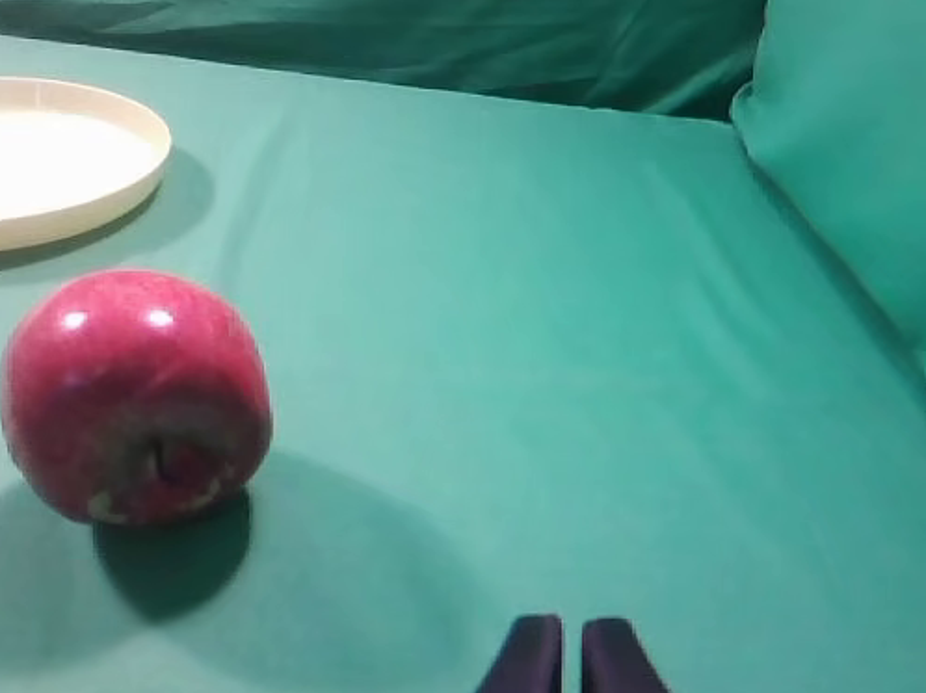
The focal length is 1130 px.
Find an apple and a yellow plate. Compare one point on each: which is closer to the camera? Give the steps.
Apple: at (136, 396), depth ≈ 25.4 cm
Yellow plate: at (56, 162), depth ≈ 48.0 cm
Comparison: 25.4 < 48.0
Answer: apple
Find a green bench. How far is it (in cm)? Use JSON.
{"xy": [586, 366], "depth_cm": 40.7}
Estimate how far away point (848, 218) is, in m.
0.49
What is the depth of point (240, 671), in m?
0.27
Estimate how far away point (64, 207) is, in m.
0.42
